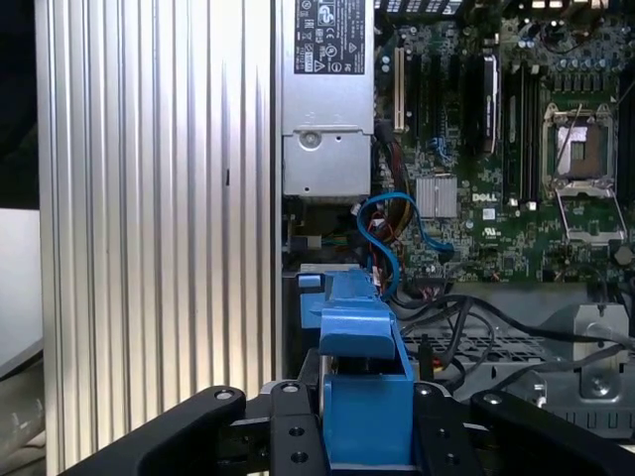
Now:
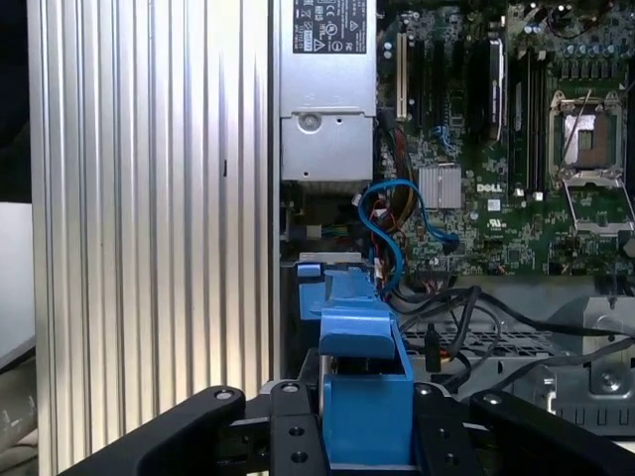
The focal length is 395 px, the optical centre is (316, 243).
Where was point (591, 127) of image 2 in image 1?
[583, 138]
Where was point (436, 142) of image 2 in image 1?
[432, 153]
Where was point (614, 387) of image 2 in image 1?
[603, 391]
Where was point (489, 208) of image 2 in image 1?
[484, 217]
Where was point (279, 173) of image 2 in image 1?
[281, 186]
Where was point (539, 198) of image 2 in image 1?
[532, 208]
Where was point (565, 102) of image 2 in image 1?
[557, 114]
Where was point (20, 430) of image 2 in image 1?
[29, 433]
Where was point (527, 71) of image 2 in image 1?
[521, 85]
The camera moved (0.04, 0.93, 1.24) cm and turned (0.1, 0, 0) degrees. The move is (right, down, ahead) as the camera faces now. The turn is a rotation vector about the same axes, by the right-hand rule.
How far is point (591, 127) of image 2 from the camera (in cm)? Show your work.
Match in image 1: (583, 138)
Lens distortion: small
Without the rotation = (583, 138) rotated by (-0.1, 0, 0) degrees = (583, 139)
Shift in y = 139 - 127 = 12 px
Pixels from centre = 139 - 243 = -104 px
Depth = (focal length · move down - pixels from centre · move ahead) / shift = (395 · 0.93 - (-104) · 1.24) / 12 = (367.35 - (-128.96)) / 12 = 496.31 / 12 = 41.4 cm
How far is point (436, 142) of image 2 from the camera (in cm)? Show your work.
Match in image 1: (432, 153)
Lens distortion: small
Without the rotation = (432, 153) rotated by (-0.1, 0, 0) degrees = (432, 154)
Shift in y = 154 - 142 = 12 px
Pixels from centre = 154 - 243 = -89 px
Depth = (focal length · move down - pixels from centre · move ahead) / shift = (395 · 0.93 - (-89) · 1.24) / 12 = (367.35 - (-110.36)) / 12 = 477.71 / 12 = 39.8 cm
